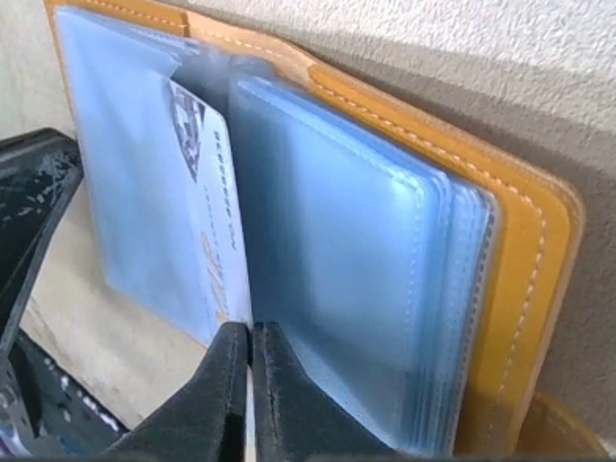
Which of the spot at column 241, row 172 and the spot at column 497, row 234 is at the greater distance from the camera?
Looks like the spot at column 241, row 172.
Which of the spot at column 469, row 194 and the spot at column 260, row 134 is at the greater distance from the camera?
Looks like the spot at column 260, row 134.
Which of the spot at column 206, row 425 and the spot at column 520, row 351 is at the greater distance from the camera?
Looks like the spot at column 520, row 351.
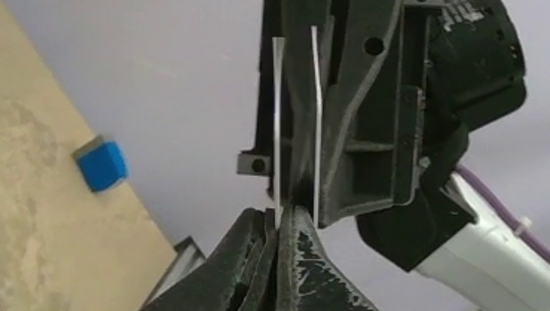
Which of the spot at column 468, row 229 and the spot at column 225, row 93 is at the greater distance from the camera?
Looks like the spot at column 225, row 93.
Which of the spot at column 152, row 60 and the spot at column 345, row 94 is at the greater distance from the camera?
Looks like the spot at column 152, row 60.
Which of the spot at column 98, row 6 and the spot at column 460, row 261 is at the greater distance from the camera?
Looks like the spot at column 98, row 6.
